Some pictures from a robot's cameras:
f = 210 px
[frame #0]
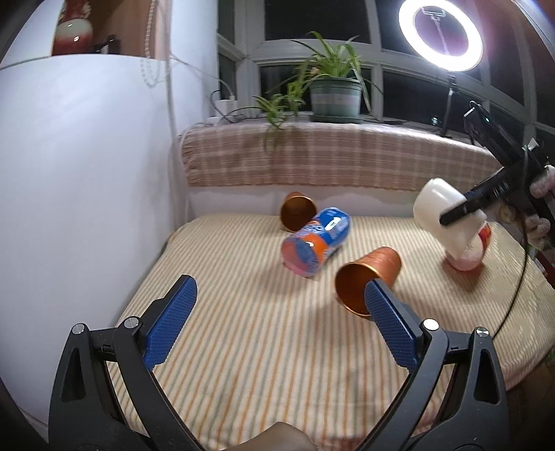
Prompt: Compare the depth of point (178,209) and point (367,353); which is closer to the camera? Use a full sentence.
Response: Measured from the camera, the closer of point (178,209) and point (367,353) is point (367,353).

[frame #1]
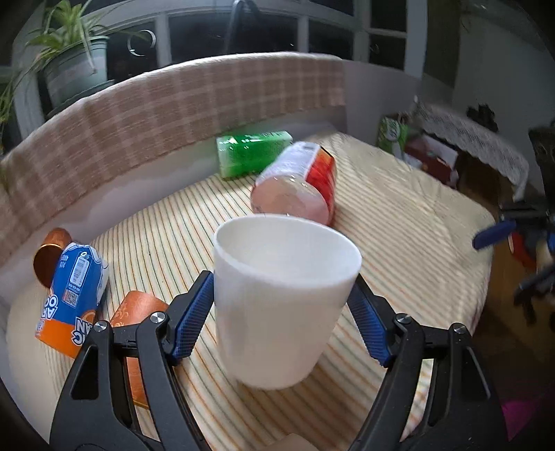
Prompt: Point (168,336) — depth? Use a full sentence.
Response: The z-distance from the camera to point (168,336) is 6.3 cm.

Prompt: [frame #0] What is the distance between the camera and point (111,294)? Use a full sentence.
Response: Along the camera's viewing axis, point (111,294) is 26.1 cm out.

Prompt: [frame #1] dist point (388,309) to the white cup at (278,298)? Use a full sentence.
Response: The vector from point (388,309) to the white cup at (278,298) has a length of 4.9 cm.

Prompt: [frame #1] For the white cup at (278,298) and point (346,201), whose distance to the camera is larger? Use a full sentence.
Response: Between the white cup at (278,298) and point (346,201), the greater distance from the camera belongs to point (346,201).

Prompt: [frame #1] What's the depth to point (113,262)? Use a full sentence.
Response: The scene depth at point (113,262) is 20.4 cm.

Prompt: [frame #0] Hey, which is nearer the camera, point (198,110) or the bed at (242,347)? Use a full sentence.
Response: Comparing point (198,110) and the bed at (242,347), the smaller distance from the camera belongs to the bed at (242,347).

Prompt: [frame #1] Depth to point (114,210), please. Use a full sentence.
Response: Point (114,210) lies at roughly 26.0 cm from the camera.

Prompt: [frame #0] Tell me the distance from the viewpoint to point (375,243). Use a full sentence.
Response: The depth of point (375,243) is 35.7 cm.

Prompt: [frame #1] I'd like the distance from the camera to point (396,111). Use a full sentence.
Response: Looking through the camera, point (396,111) is about 67.8 cm away.

